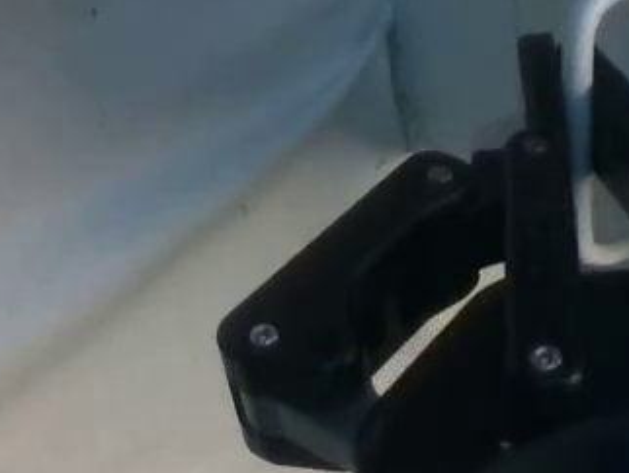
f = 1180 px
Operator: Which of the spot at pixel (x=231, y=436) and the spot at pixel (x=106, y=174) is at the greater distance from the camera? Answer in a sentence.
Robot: The more distant is the spot at pixel (x=231, y=436).
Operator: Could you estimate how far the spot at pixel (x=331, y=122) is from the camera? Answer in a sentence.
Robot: It's roughly 56.4cm from the lens.
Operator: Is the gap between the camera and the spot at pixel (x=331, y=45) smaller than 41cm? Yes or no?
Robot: no
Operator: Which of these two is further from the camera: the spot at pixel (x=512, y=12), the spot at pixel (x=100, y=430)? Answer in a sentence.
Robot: The spot at pixel (x=100, y=430) lies farther out.
